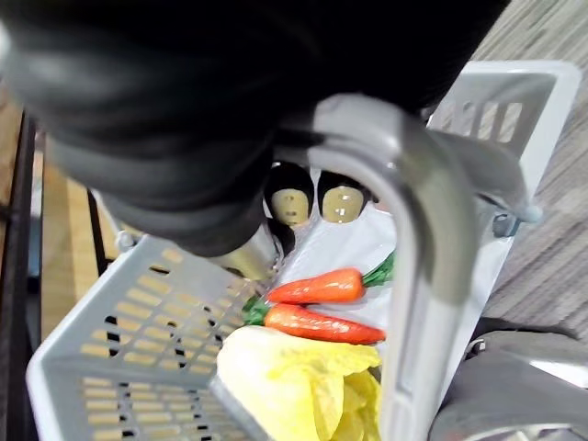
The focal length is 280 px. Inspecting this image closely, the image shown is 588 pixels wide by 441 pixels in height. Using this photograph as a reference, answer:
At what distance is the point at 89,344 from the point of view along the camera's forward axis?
0.771 ft

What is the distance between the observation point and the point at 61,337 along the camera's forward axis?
0.713 ft

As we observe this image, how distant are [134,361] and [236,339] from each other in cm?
10.9

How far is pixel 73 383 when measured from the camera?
21.8cm

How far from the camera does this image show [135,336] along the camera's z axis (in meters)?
0.268

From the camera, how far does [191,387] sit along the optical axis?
12.31 inches

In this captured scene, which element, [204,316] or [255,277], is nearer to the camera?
[255,277]

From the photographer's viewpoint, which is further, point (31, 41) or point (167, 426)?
point (167, 426)

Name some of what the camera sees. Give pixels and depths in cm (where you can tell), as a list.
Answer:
- yellow leafy vegetable (294, 387)
- grey basket (120, 322): 25.4 cm

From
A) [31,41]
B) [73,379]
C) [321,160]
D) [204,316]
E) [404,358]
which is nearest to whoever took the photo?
[31,41]

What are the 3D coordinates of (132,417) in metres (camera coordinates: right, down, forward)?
(-0.136, 0.163, 0.242)

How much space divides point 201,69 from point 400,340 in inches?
3.37

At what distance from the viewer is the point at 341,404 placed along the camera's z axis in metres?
0.257

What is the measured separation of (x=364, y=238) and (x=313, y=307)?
116mm

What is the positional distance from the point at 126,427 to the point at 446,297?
0.281 meters

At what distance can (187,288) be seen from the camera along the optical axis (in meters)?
0.294

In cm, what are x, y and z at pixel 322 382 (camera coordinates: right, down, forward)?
(3.4, 14.9, 27.3)

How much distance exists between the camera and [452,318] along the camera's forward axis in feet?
0.235
